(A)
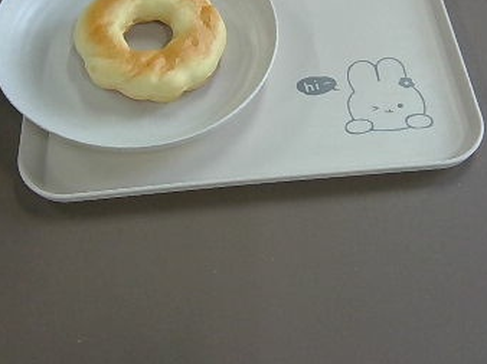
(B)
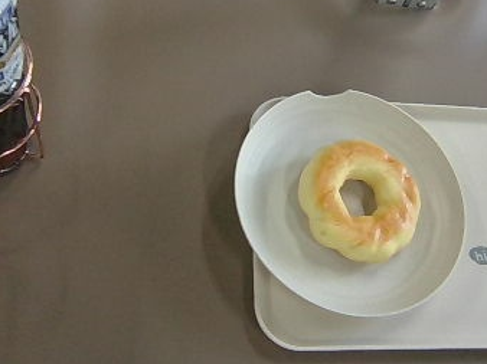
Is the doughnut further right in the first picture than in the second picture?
no
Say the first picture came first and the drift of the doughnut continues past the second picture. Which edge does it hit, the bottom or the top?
the bottom
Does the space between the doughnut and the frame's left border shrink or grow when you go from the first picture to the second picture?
grow
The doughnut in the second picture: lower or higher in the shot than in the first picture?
lower
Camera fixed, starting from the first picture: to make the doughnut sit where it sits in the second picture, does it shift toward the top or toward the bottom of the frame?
toward the bottom
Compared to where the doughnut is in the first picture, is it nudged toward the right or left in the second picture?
right
